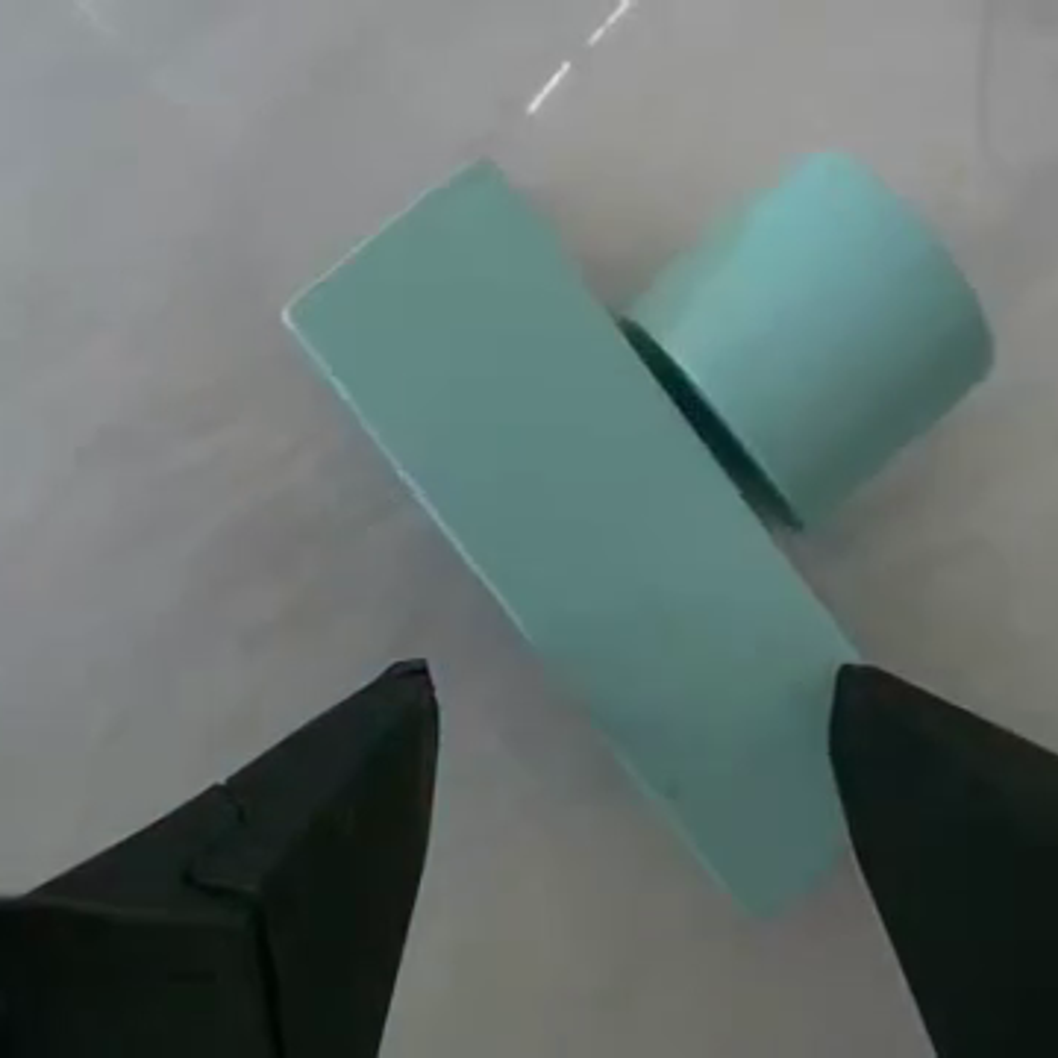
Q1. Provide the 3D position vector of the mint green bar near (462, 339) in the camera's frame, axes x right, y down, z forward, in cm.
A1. [-1.0, -2.1, 10.2]

